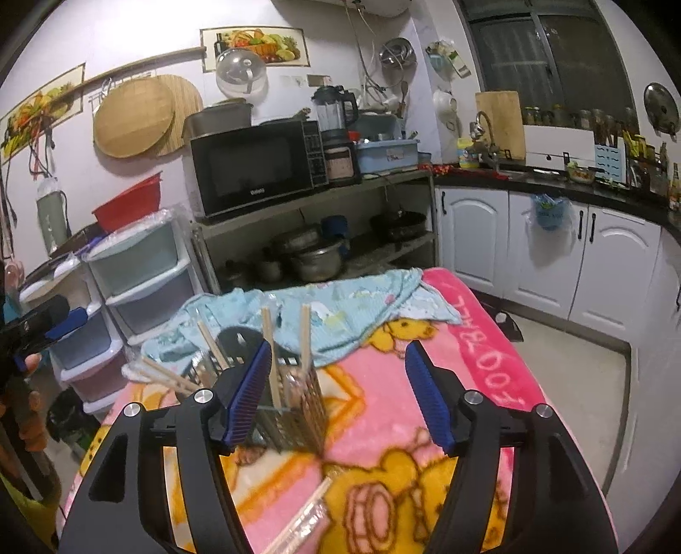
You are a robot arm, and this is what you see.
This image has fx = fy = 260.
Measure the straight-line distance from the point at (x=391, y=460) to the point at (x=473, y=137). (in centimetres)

156

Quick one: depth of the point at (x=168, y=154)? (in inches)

33

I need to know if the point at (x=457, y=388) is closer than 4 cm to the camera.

no

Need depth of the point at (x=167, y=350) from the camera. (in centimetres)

47

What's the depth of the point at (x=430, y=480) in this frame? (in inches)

9

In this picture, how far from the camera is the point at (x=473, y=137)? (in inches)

47

